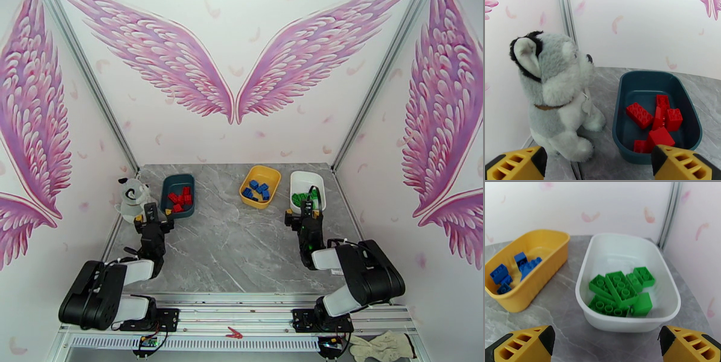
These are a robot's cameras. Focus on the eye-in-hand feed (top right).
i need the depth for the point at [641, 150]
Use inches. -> Looks like 7.5 in.
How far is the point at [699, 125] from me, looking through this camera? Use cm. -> Roughly 15.3 cm.
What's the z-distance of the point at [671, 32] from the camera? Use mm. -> I'd estimate 353 mm.
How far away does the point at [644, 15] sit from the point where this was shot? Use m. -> Roughly 0.355 m from the viewpoint.
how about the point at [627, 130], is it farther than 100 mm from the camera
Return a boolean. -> true
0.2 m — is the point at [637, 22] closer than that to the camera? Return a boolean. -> false
